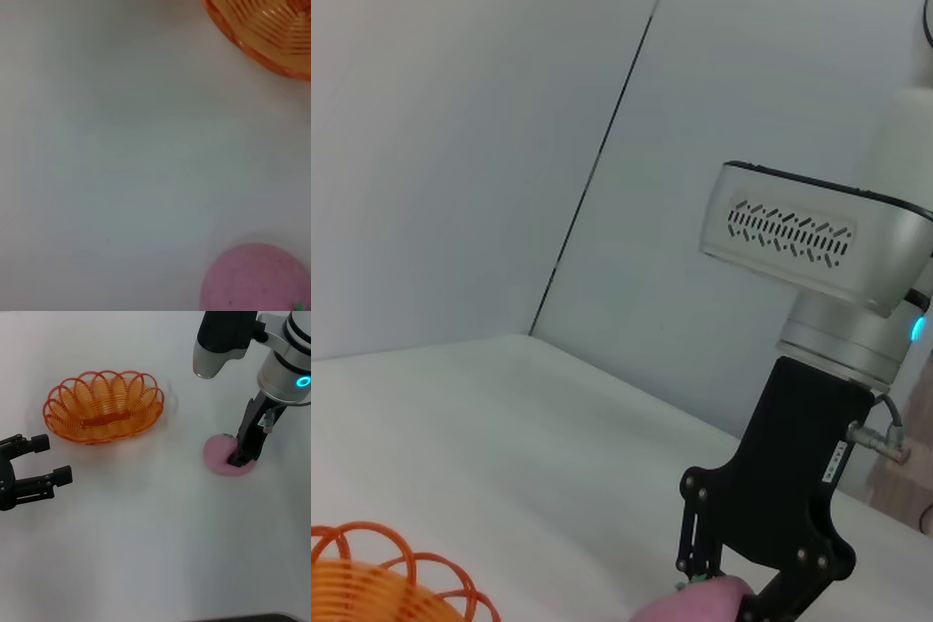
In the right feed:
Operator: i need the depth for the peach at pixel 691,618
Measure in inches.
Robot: About 15.3 inches from the camera.
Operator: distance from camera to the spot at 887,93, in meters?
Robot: Somewhere near 0.815 meters.
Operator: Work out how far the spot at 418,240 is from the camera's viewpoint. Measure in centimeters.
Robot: Around 68.6 centimeters.
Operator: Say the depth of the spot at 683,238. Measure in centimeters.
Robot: Its depth is about 90.0 centimeters.
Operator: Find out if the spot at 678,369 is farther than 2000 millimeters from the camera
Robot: No
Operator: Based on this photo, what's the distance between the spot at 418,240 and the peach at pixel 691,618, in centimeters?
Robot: Best guess: 40.9 centimeters.
